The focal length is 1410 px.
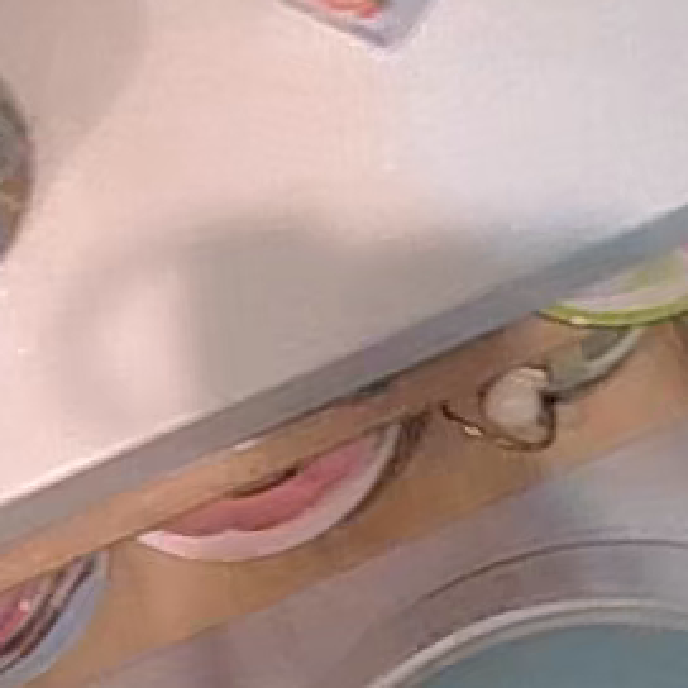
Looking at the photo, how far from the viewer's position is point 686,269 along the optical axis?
80.9cm

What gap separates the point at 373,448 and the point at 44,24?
2.017 feet

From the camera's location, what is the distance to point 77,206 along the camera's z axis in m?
0.450

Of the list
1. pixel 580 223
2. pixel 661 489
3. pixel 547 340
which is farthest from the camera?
pixel 661 489

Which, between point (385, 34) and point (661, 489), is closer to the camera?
point (385, 34)

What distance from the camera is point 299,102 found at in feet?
1.501

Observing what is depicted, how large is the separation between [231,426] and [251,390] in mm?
13

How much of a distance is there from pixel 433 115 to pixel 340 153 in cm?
3.3

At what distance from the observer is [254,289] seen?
1.446ft

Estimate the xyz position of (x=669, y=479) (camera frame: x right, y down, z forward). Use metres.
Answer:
(0.283, 0.118, 1.229)

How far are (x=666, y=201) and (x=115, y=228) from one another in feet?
0.567

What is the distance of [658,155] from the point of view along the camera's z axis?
0.448 m

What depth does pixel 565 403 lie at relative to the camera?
3.641 ft

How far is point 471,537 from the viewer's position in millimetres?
1234

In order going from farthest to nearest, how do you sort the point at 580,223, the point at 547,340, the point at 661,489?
1. the point at 661,489
2. the point at 547,340
3. the point at 580,223

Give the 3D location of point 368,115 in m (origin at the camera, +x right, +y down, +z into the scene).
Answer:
(0.008, -0.073, 0.453)

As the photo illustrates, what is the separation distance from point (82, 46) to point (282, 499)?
59.6 cm

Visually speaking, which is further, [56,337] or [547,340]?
[547,340]

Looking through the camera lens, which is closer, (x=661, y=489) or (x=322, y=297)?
(x=322, y=297)

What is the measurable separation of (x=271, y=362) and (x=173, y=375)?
3.1 cm

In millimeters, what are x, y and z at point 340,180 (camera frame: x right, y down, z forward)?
(-1, -52, 448)

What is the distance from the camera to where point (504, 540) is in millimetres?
1246

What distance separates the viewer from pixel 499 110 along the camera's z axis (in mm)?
457
